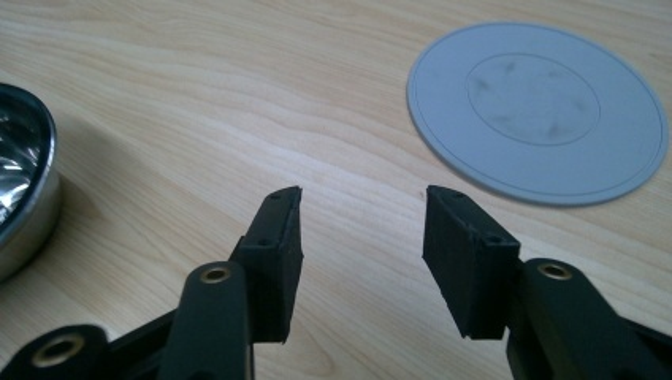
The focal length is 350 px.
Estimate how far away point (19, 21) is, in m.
0.292
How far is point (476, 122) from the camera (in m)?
0.218
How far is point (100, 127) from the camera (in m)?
0.230
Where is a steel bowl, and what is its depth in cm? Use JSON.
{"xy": [19, 216], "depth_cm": 14.9}
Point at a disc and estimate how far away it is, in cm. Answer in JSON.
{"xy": [538, 114], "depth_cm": 22.0}
